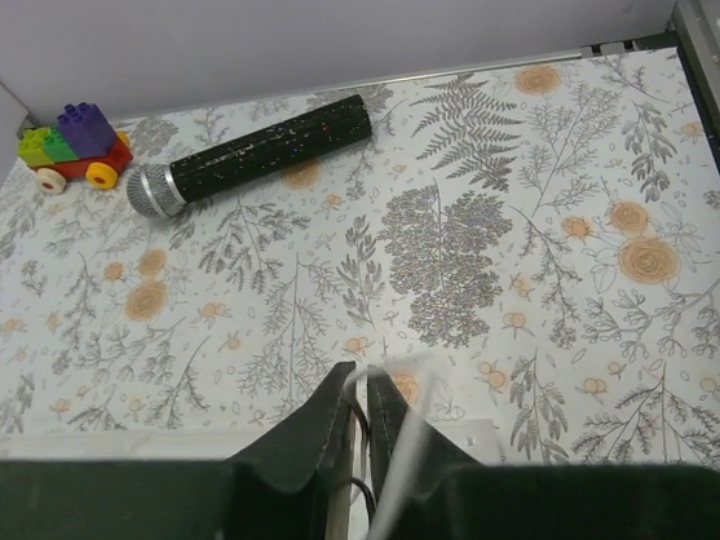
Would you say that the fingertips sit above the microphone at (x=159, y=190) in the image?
No.

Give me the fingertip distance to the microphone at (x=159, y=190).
About 371 millimetres.

